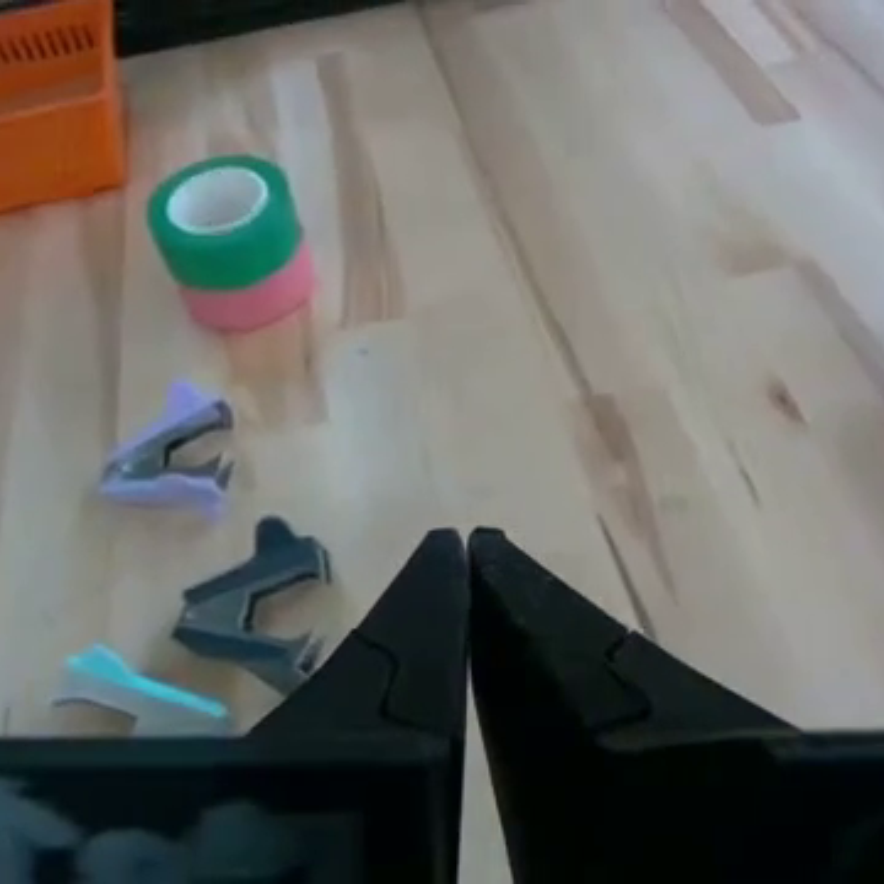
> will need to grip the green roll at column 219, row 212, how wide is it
5.8 cm
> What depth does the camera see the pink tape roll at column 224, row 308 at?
34.6 cm
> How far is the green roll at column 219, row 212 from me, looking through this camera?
34.1 cm
